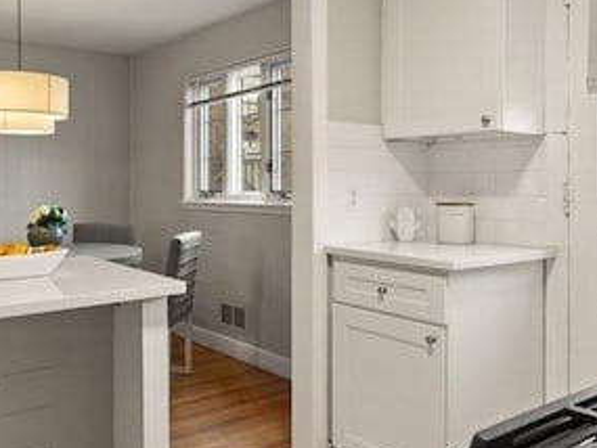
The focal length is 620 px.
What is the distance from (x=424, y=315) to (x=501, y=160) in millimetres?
918

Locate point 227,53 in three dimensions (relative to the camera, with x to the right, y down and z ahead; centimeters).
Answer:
(-53, -125, 446)

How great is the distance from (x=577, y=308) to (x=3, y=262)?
2.16m

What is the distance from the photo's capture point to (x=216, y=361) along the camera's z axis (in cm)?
433

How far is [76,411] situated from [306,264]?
1.15m

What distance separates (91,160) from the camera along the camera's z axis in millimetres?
5514

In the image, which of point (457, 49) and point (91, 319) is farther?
point (457, 49)

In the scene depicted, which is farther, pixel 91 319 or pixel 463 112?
pixel 463 112

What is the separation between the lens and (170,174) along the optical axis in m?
5.19

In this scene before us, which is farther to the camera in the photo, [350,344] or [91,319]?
[350,344]

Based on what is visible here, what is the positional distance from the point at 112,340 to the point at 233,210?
2493mm

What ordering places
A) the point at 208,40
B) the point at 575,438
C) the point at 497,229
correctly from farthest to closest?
the point at 208,40 > the point at 497,229 > the point at 575,438

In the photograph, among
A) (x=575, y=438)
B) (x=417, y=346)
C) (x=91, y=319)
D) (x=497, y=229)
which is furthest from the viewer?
(x=497, y=229)

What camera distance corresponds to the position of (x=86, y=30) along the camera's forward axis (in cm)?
475

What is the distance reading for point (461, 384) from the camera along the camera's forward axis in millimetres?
2336

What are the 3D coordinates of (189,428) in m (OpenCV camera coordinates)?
(-0.56, 1.02, 3.09)

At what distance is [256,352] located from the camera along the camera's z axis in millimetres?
4200

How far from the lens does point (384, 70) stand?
2.90 m

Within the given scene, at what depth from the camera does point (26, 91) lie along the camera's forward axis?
3079 mm

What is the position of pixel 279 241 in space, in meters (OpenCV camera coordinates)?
(-0.14, 0.11, 4.04)

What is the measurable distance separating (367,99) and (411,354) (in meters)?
1.16

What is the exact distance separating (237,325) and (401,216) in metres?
1.92

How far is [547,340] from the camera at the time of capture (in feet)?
8.87
